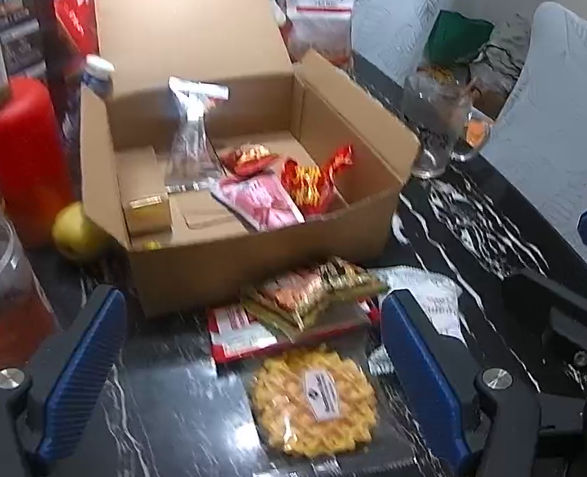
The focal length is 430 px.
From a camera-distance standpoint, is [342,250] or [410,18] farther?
[410,18]

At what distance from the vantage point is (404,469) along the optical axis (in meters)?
0.27

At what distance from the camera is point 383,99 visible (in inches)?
26.06

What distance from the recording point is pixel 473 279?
405 millimetres

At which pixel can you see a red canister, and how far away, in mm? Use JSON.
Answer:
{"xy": [19, 153], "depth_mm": 298}

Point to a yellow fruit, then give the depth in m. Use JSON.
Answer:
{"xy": [78, 229], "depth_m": 0.341}

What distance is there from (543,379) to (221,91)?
0.45m

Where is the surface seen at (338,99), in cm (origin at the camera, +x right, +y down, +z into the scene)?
(4.9, -14.7, 43.4)

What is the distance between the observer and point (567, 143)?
69.1 cm

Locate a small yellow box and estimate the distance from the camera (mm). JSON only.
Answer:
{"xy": [147, 212], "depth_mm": 383}

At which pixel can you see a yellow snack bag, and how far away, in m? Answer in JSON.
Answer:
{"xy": [313, 403], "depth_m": 0.274}

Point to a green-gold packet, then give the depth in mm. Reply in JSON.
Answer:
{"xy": [313, 289], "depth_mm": 307}

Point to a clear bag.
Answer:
(192,139)

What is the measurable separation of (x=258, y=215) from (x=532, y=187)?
0.62 meters

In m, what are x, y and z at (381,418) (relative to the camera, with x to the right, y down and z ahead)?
(0.069, 0.137, 0.299)

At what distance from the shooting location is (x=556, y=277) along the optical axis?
411 mm

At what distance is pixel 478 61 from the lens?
1.94 metres

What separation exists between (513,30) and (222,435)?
2301mm

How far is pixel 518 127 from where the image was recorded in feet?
2.54

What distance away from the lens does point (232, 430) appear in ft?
0.93

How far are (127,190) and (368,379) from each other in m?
0.32

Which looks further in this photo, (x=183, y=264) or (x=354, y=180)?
(x=354, y=180)

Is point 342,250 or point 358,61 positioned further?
point 358,61
